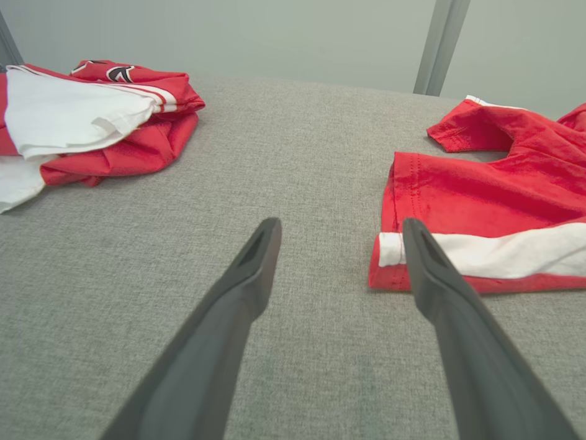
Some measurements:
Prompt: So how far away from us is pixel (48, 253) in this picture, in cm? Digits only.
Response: 19.5

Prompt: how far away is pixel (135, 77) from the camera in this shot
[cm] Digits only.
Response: 28.6

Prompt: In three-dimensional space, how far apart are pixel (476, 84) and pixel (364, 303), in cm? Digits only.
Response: 72.2

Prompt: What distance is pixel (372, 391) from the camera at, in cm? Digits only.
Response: 14.1

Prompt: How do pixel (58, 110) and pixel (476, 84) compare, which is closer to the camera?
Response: pixel (58, 110)

